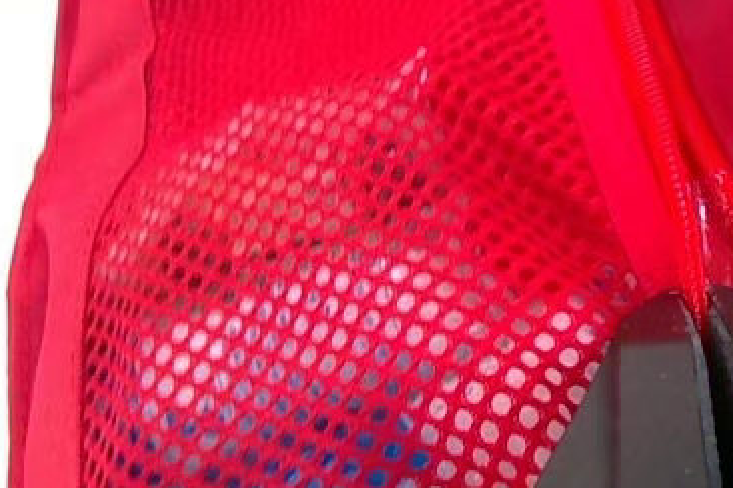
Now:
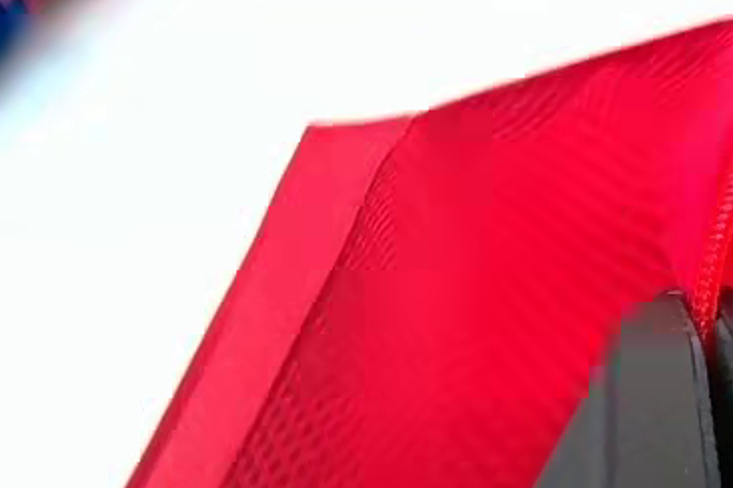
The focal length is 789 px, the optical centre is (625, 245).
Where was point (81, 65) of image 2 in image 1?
out of view
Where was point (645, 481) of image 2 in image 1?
on the gripper
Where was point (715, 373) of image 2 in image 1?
on the gripper
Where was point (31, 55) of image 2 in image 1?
out of view
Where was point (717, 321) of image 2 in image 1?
on the gripper
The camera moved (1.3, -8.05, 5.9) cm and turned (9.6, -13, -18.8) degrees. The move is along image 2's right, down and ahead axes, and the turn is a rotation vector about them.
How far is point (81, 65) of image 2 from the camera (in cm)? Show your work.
In image 1: out of view, so can't triangulate
Depth: about 29.3 cm
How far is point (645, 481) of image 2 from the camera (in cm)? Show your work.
In image 1: it moves with the camera, so can't triangulate
Depth: about 6.3 cm
